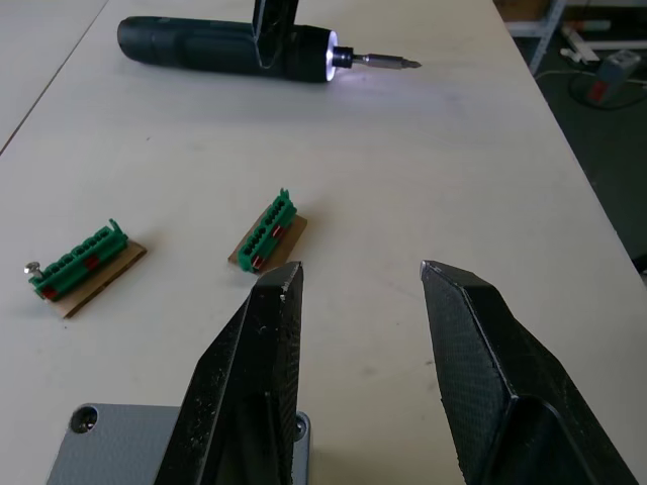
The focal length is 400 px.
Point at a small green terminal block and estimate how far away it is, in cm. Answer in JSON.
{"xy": [277, 219], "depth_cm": 21.2}
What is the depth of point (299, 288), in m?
0.09
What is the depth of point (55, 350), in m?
0.18
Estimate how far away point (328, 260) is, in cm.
21.5
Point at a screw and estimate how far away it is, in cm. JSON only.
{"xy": [32, 268], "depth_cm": 18.3}
